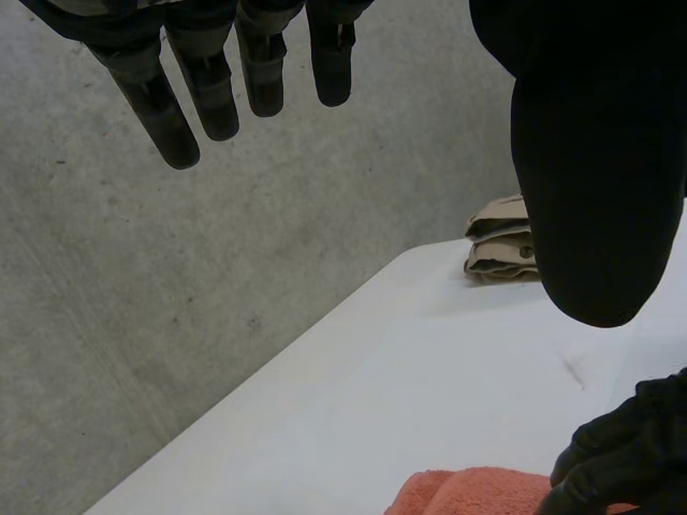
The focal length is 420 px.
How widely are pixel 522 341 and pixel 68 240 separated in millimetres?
598

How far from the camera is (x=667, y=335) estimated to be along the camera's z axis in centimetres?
38.0

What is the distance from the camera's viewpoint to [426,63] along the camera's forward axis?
1165 mm

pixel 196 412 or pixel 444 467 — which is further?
pixel 196 412

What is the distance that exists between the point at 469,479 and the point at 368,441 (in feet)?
0.531

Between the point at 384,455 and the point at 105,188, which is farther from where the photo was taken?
the point at 105,188

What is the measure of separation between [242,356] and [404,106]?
2.441ft

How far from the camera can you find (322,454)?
0.438 m

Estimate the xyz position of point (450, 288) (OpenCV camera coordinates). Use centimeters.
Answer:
(17.1, 4.4, 68.4)

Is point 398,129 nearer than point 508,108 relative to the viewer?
Yes

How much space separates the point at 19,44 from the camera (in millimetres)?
561

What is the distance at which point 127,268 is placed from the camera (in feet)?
2.028

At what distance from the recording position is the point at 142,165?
646 mm

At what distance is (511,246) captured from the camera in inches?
23.11

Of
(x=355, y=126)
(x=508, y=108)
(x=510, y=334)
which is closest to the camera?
(x=510, y=334)

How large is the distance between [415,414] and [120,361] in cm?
42.9

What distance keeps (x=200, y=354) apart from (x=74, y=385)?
0.574 feet

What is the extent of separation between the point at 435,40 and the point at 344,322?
908 millimetres

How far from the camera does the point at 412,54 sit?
3.704ft

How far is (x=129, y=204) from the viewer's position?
2.065ft

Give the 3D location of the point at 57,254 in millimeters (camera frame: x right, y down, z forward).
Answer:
(-388, -9, 564)

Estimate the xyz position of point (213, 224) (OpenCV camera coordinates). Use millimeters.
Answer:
(-222, -62, 712)

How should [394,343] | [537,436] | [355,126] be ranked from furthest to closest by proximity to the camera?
[355,126]
[394,343]
[537,436]
